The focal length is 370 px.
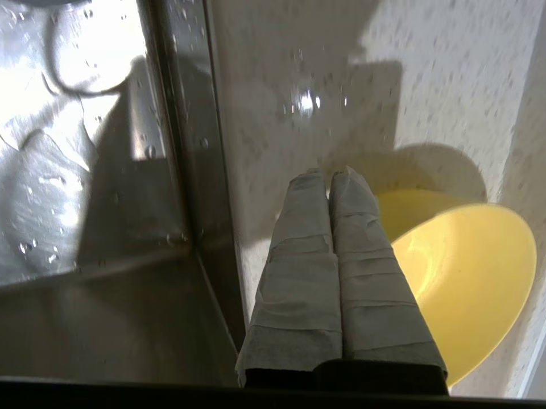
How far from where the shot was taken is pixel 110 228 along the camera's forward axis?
391mm

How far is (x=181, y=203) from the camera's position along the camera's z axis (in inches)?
15.86

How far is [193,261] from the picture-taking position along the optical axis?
0.415 metres

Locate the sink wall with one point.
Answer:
(38,170)

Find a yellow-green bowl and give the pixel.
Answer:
(464, 283)

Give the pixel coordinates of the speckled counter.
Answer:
(436, 86)

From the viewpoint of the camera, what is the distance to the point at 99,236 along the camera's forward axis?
39.2 centimetres

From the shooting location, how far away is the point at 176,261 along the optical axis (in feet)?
1.360

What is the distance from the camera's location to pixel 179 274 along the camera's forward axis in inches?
16.10
